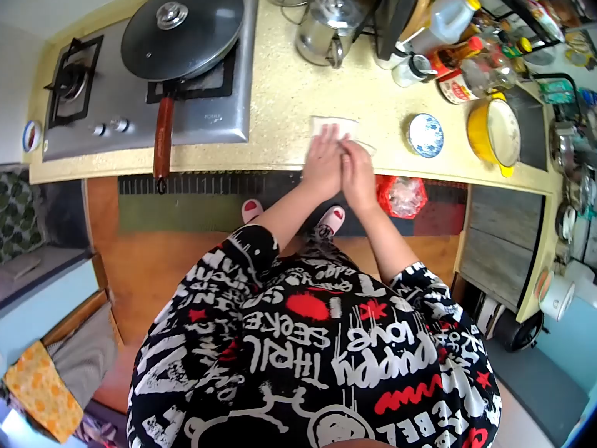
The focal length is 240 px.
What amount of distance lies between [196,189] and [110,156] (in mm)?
870

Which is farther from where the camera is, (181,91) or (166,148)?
(181,91)

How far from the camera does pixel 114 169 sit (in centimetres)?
49.2

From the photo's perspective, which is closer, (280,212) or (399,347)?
(399,347)

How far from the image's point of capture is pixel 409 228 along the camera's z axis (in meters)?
1.54

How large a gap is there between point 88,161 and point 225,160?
0.44m

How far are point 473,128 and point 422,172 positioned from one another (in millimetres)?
244

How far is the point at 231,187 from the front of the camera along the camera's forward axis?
1.36m

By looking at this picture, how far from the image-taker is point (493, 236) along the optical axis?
44.53 inches

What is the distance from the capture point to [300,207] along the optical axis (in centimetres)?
45.5

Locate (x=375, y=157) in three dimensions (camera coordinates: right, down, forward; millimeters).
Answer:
(191, -161, 549)

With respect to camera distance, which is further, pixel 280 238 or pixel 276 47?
pixel 276 47

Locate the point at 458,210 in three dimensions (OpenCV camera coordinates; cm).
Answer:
(124.7, -8.9, 153.8)

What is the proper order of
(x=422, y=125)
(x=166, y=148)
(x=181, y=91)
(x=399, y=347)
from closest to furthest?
(x=399, y=347), (x=166, y=148), (x=181, y=91), (x=422, y=125)

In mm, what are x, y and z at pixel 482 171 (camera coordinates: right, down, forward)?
(610, -160, 593)

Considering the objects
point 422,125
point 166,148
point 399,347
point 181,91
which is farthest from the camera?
point 422,125

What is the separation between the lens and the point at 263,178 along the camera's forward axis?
137.1 centimetres

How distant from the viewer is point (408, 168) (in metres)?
0.57

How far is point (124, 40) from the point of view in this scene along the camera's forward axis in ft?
0.94

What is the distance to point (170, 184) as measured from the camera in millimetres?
1327

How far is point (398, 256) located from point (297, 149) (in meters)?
0.32

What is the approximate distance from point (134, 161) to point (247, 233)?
0.39 metres

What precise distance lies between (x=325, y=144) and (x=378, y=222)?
21.2 centimetres
